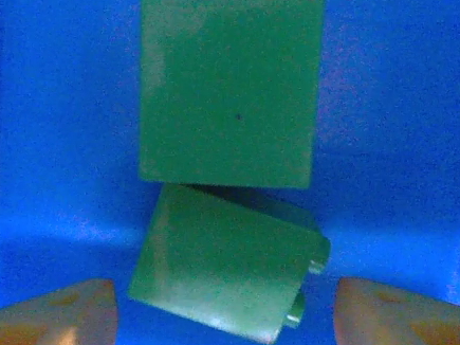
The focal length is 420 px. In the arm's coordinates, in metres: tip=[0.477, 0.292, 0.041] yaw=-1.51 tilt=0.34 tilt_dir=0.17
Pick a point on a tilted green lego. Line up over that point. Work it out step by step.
Tilted green lego: pixel (227, 264)
Spot straight below the gripper: (224, 298)
Error right in the image: about 0.001 m
Error up in the image: about 0.009 m
Image right, in the arm's axes = (cos(yaw), sin(yaw)) = (cos(-1.51), sin(-1.51)) = (0.061, -0.998)
Image up, in the arm's axes = (-sin(yaw), cos(yaw)) = (0.998, 0.061)
Move = error right * image right + error up * image up = 0.001 * (0.061, -0.998) + 0.009 * (0.998, 0.061) = (0.009, 0.000) m
Goal = tip + move = (0.477, 0.292) + (0.009, 0.000) = (0.486, 0.292) m
Length of the move = sqrt(0.009^2 + 0.000^2) = 0.009 m
Lined up to begin with (within 0.02 m)? 0.009 < 0.02, so yes
